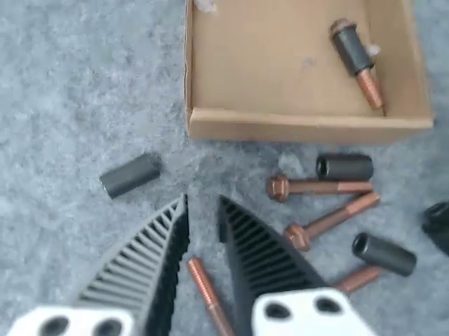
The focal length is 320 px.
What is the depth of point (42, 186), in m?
0.17
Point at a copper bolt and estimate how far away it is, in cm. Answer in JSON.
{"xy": [197, 269], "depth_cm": 16.9}
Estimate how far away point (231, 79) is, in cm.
19.1
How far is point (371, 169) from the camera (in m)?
0.19
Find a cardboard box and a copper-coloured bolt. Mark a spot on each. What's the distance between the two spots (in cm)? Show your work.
Cardboard box: at (269, 80), depth ≈ 19.5 cm
Copper-coloured bolt: at (279, 187), depth ≈ 17.8 cm
Difference across the image ≈ 6.5 cm
Depth difference = 19.5 - 17.8 = 1.7 cm
Distance = √(difference across the image² + depth difference²) = √(6.5² + 1.7²) = 6.7 cm
